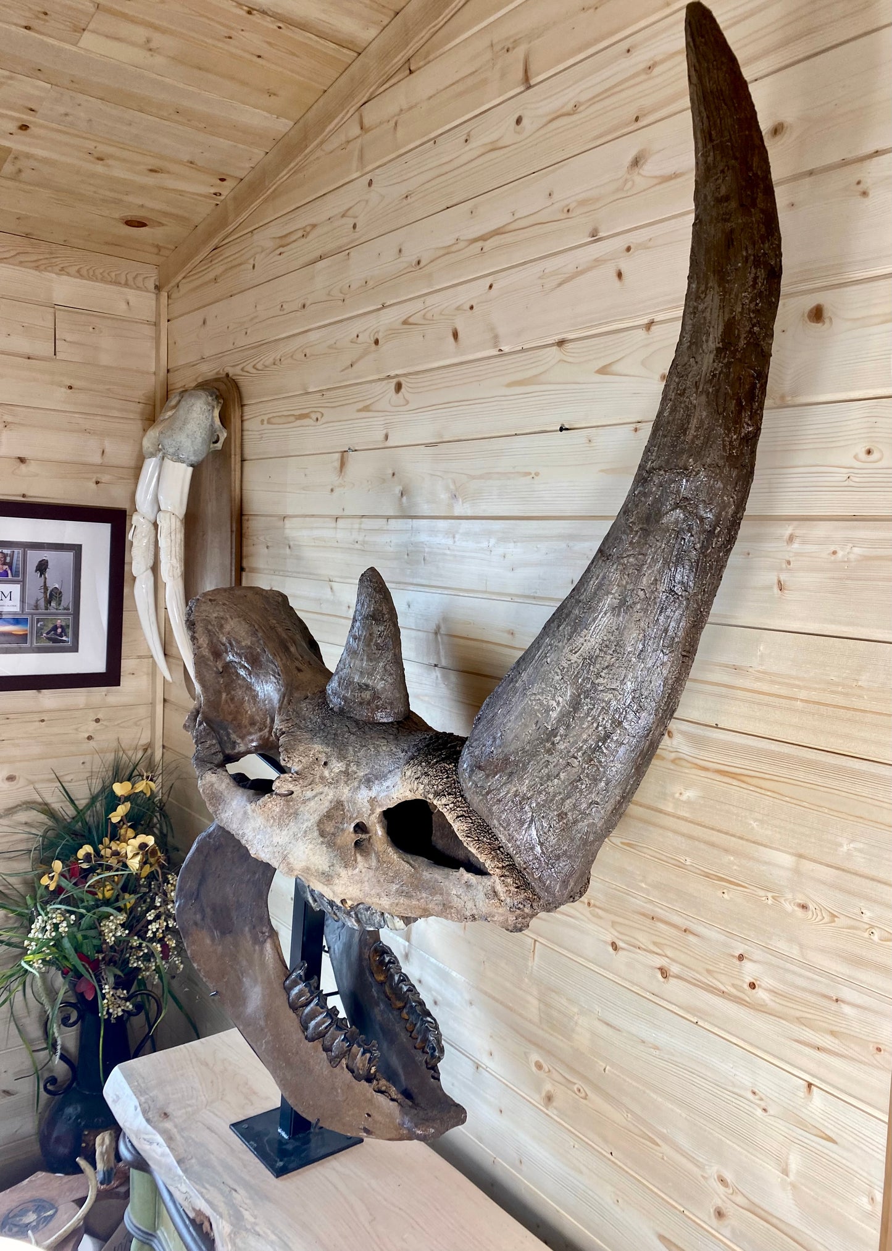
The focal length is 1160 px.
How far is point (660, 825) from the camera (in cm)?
151.6
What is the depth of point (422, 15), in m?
1.816
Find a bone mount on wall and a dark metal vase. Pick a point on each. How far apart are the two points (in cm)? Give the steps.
Bone mount on wall: at (188, 507), depth ≈ 254.0 cm
Dark metal vase: at (81, 1086), depth ≈ 252.2 cm
Difference in the image plane ≈ 128.0 cm
Depth difference = 254.0 − 252.2 = 1.8 cm
Total distance = √(difference in the image plane² + depth difference²) = √(128.0² + 1.8²) = 128.0 cm
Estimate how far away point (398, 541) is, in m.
1.923
